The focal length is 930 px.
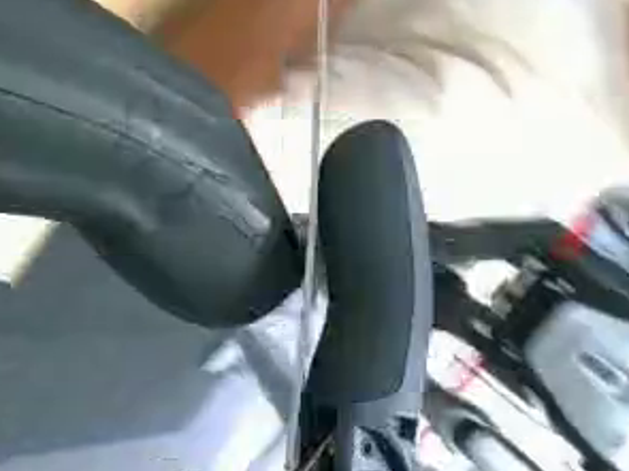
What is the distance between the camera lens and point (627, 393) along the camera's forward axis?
5.956 ft

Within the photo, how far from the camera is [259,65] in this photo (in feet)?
2.420

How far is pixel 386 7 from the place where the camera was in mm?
747

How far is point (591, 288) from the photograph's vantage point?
194.6cm

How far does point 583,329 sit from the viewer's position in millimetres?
1868
